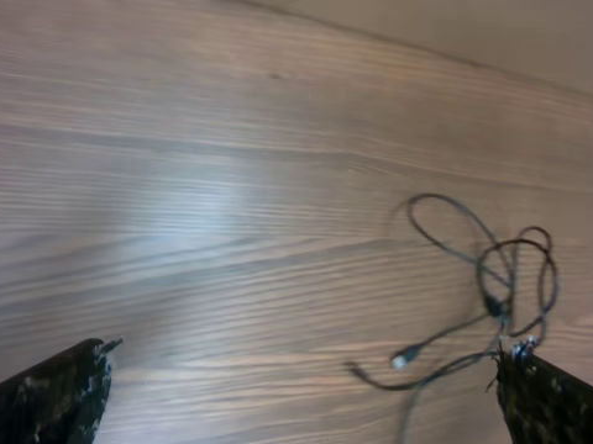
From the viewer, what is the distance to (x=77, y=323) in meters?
0.35

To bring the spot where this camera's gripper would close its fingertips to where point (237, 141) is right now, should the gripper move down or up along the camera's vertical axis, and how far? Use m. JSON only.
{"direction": "up", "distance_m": 0.119}

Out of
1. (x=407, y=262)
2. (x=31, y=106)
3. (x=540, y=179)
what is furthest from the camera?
(x=540, y=179)

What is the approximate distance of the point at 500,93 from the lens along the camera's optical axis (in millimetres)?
588

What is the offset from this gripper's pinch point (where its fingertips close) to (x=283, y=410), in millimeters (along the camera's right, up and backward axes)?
(-16, -163, -323)

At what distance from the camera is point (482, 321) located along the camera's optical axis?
1.750 feet

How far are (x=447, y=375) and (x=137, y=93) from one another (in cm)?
48.5

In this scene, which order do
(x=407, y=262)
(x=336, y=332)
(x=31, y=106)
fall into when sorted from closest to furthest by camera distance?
(x=31, y=106), (x=336, y=332), (x=407, y=262)

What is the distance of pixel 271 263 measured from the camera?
1.400 feet

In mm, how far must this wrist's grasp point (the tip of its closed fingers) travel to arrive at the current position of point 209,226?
325

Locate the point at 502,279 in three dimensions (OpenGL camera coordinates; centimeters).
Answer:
(29.1, -8.1, -55.5)

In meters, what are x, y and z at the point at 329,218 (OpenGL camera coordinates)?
(0.038, 0.004, -0.459)

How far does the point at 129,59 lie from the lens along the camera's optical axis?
15.40 inches

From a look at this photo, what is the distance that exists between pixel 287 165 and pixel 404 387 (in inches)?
11.75

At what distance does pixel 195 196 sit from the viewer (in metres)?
0.40

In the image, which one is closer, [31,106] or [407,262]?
[31,106]

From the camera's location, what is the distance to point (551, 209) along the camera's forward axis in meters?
0.61

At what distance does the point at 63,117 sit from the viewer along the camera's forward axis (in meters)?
0.36

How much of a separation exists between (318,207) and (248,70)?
16.7cm

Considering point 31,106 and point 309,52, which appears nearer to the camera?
point 31,106

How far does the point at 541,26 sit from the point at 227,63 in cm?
38.8

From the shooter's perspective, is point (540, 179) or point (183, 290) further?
point (540, 179)

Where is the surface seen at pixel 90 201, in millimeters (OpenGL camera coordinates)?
(-185, 18, -367)

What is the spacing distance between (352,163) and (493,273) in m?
0.26

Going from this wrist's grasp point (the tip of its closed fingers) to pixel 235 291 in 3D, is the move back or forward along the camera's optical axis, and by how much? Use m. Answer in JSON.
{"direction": "forward", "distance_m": 0.314}

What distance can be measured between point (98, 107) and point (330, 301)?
0.998 ft

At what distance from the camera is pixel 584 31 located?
0.49 metres
